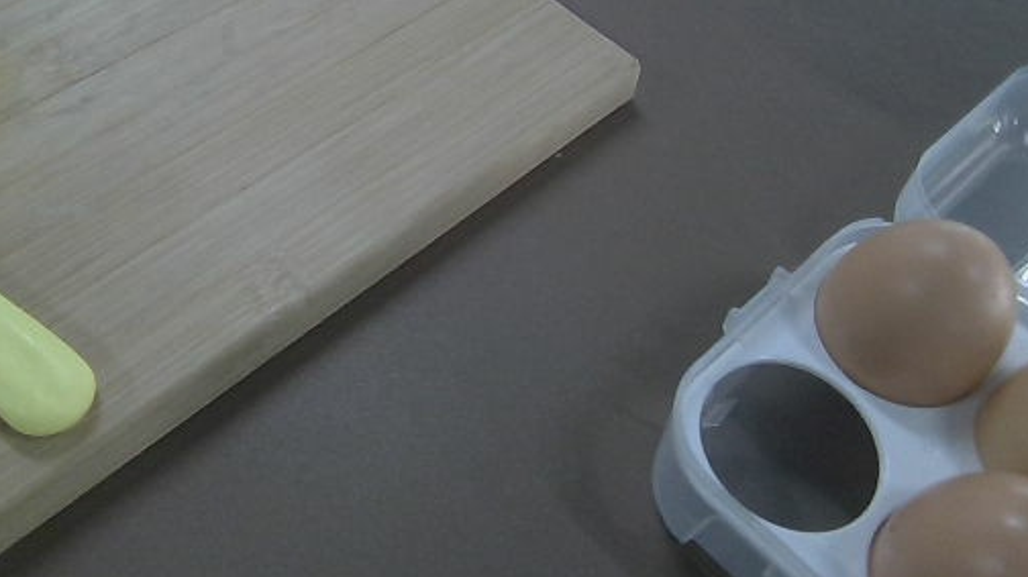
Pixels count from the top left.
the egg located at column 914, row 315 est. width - 4.5 centimeters
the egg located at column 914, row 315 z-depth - 21.9 centimeters
